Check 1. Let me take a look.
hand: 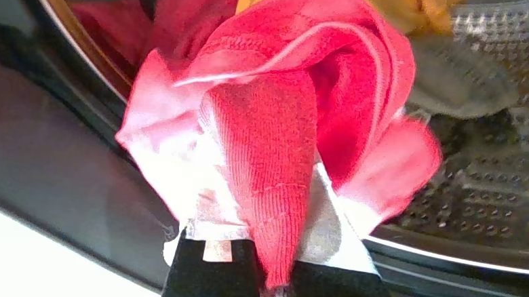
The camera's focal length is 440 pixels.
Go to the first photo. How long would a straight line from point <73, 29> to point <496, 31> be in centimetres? 46.5 centimetres.
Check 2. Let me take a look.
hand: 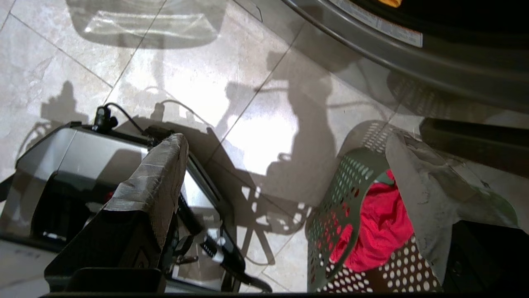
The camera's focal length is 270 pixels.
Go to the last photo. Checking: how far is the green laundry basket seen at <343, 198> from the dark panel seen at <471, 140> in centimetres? 27.3 centimetres.
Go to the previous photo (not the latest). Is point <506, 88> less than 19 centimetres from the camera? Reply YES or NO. NO.
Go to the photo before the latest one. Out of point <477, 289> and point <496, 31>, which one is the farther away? Point <496, 31>.
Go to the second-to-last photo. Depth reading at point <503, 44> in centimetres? 50.7 centimetres.
